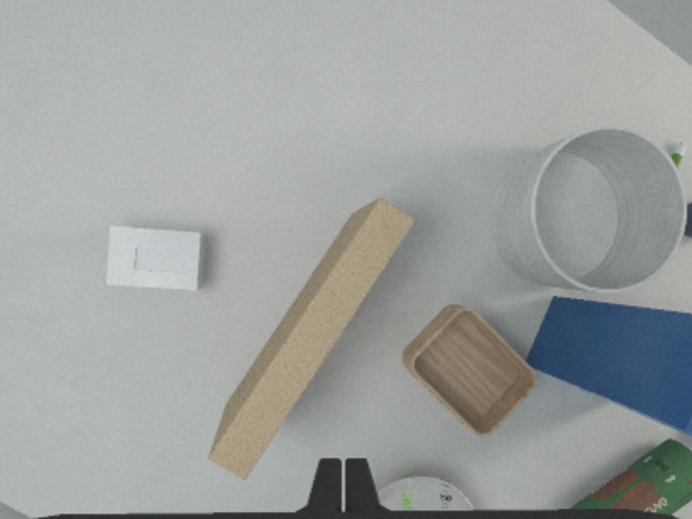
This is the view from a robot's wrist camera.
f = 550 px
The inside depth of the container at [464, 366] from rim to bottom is 3 centimetres.
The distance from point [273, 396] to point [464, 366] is 23 centimetres.
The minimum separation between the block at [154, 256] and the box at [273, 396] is 8 centimetres.
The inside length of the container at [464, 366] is 10 centimetres.
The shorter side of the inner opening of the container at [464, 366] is 7 centimetres.
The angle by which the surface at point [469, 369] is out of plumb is 90 degrees.
